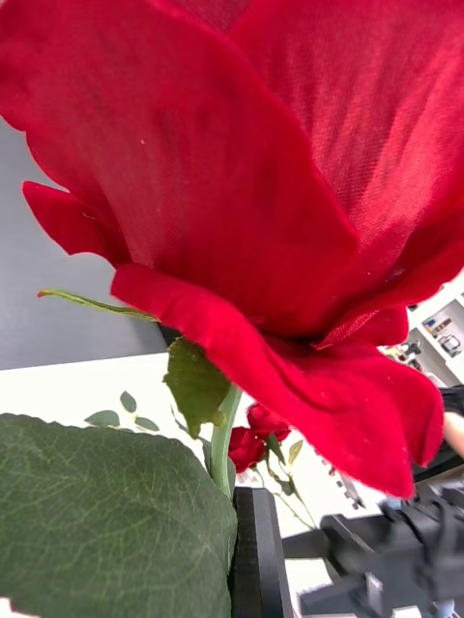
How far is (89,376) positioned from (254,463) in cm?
31.9

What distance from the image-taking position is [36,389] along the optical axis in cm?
52.1

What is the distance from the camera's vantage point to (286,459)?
0.809m

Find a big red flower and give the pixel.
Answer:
(291, 194)

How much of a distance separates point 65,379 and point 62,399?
3.8 cm

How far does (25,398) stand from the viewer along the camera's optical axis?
19.74 inches

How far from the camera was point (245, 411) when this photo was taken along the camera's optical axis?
674 millimetres

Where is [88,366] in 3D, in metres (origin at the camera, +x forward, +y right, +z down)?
(0.617, -0.231, 0.094)

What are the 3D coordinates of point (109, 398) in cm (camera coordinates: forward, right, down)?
(60.3, -19.1, 14.2)

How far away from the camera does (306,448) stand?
81.1 cm

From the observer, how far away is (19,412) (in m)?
0.478

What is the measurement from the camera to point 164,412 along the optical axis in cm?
66.9

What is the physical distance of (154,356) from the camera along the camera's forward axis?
0.756 m
